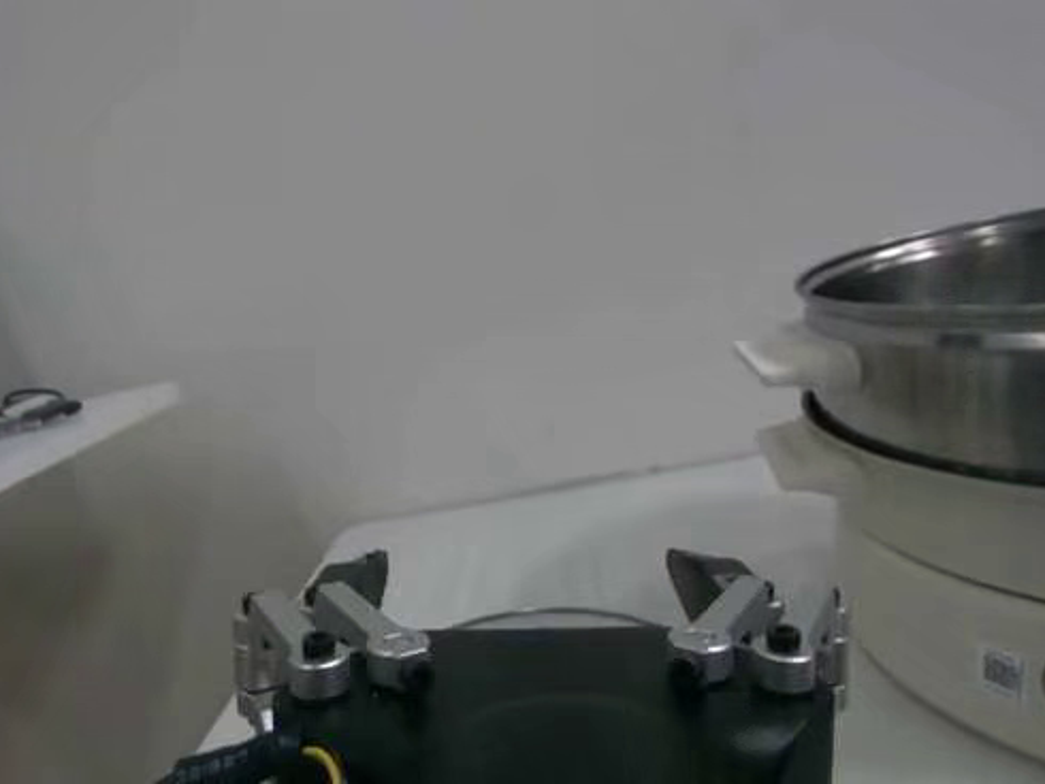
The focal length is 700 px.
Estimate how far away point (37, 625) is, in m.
0.851
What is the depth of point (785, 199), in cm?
66.3
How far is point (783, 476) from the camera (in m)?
0.374
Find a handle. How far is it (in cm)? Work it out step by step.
Pixel: (796, 358)
Opposite edges: (738, 356), (856, 356)
Apparent size = 856 - 738 = 118 px
Physical size ≈ 5.9 cm
Depth = focal length * physical size / apparent size = 700 * 5.9 / 118 = 35.0 cm
